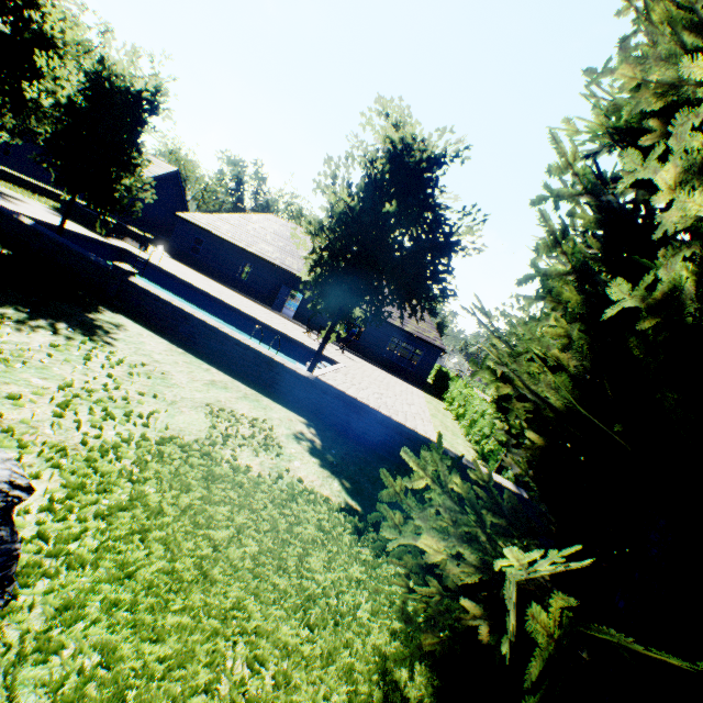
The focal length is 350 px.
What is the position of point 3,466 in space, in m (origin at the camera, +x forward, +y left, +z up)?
(2.34, 2.31, -0.76)

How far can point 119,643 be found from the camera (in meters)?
2.22

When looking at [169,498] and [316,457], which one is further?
[316,457]

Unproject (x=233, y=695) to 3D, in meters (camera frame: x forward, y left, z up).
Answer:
(2.28, 0.77, -2.24)

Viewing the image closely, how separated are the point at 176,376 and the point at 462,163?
337 inches

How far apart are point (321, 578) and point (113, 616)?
1.84m

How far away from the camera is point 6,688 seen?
6.06 feet

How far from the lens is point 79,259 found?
9.41 metres

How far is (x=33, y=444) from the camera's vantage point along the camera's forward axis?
3.49 m

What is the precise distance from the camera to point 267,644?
2.66 metres

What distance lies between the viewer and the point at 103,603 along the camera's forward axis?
240 centimetres

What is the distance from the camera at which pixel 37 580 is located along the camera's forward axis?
2.36 metres

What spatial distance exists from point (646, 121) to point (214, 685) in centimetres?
571

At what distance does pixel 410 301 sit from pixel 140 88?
9.68 m

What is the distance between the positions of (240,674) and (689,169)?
182 inches

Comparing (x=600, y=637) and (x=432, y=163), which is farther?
(x=432, y=163)

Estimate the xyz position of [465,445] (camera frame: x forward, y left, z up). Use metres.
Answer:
(14.10, -4.56, -3.77)

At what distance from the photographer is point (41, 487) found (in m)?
3.09

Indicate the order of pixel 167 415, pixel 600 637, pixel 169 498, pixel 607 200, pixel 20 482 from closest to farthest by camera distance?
pixel 600 637 → pixel 20 482 → pixel 607 200 → pixel 169 498 → pixel 167 415

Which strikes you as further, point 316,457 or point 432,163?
point 432,163

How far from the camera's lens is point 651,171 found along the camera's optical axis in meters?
2.38

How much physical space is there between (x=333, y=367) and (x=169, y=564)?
13330 mm

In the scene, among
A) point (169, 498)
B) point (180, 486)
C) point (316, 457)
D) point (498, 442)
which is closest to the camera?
point (169, 498)
